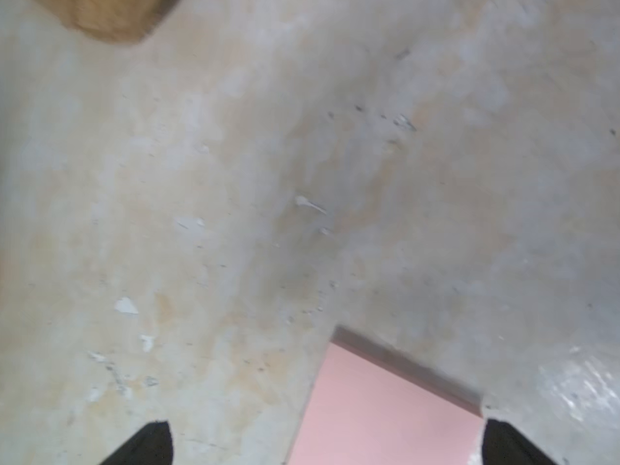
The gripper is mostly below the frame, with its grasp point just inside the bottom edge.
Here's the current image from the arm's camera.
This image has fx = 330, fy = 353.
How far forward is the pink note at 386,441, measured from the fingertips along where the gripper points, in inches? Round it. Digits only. 2
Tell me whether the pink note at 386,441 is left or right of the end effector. right
